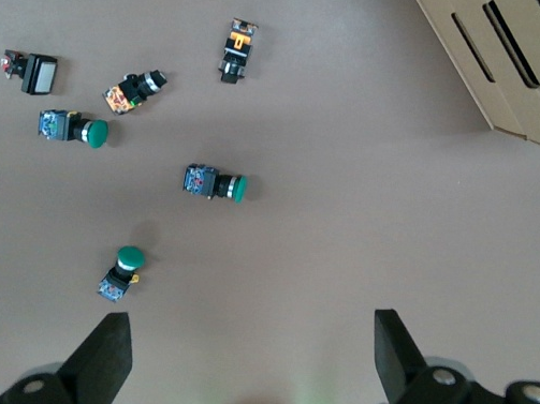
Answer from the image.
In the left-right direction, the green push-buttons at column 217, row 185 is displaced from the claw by 6.9cm left.
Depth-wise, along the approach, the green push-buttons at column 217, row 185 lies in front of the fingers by 38.7cm.
